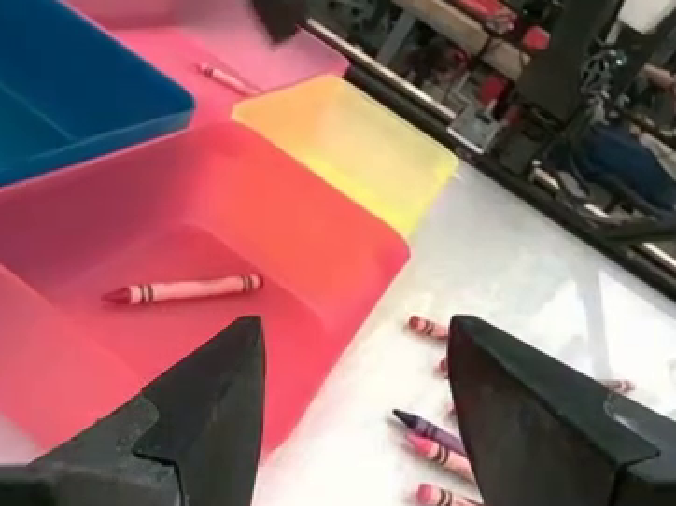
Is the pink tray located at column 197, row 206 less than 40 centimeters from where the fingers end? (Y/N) Y
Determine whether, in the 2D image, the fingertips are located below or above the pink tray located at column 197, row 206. below
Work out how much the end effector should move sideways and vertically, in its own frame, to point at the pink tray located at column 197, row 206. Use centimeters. 7.2 centimeters to the left, 4.6 centimeters down
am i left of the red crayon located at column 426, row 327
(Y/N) Y
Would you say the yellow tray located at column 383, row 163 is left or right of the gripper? right
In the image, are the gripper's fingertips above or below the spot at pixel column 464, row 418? above
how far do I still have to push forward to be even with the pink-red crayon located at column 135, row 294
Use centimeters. 16.6 centimeters
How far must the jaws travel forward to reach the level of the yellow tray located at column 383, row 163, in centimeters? 41.2 centimeters
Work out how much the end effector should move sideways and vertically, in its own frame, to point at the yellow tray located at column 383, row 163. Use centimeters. 5.9 centimeters to the right, 5.8 centimeters down
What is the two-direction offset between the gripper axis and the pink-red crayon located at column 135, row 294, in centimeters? 9.0 centimeters to the left, 6.7 centimeters down
